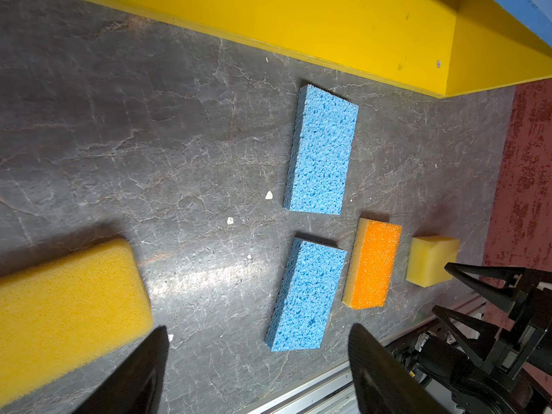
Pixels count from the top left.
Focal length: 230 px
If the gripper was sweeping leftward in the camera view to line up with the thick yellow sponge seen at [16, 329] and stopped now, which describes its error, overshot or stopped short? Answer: stopped short
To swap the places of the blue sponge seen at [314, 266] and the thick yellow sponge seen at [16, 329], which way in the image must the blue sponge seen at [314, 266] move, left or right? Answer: left
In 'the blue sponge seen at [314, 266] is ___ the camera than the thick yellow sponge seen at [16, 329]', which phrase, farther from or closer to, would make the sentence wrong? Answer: closer to
